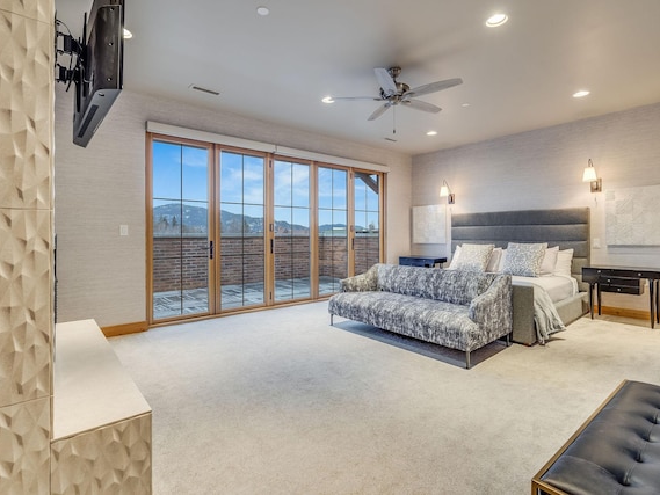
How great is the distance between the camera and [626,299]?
493 centimetres

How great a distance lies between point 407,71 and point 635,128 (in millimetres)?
3403

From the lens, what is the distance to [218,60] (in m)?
3.41

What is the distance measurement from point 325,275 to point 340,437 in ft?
13.9

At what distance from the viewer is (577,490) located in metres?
1.09

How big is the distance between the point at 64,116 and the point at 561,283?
6.08 m

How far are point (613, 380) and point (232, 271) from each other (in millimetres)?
4324

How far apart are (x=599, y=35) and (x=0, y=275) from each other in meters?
4.12

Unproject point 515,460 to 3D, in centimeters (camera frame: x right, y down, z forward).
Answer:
(96, 110, 186)

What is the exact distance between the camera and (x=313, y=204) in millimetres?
6017

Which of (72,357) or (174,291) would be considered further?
(174,291)

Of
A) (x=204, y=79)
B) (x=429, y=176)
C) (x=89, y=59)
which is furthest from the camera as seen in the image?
(x=429, y=176)

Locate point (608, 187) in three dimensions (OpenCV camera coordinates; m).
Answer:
(3.86, -0.84, 5.00)

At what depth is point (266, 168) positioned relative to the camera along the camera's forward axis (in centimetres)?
542

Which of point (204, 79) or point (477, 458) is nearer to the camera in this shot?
point (477, 458)

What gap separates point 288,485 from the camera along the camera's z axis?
1677 mm

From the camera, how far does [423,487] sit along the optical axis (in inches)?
65.6

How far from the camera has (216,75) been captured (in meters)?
3.75

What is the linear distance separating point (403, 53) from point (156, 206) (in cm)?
332

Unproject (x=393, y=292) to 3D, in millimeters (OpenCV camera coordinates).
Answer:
(790, 563, 4456)

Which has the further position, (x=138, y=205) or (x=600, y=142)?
(x=600, y=142)

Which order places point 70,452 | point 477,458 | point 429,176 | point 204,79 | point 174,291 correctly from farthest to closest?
point 429,176 > point 174,291 > point 204,79 > point 477,458 > point 70,452

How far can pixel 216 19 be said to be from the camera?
275cm
